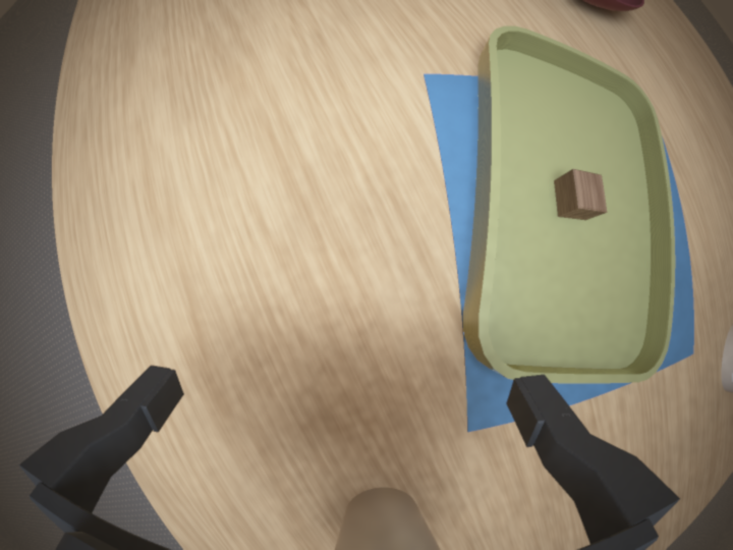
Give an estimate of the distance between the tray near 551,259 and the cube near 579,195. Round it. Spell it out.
five centimetres
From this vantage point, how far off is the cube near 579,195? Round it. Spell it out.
seventeen centimetres
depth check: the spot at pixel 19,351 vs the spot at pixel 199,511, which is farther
the spot at pixel 19,351
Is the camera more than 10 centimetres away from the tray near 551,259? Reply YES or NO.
YES
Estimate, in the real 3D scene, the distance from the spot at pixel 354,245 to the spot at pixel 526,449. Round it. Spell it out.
nineteen centimetres
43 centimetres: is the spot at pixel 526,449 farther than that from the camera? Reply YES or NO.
NO
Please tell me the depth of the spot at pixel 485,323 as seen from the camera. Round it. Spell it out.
sixteen centimetres
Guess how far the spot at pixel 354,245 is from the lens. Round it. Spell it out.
nineteen centimetres
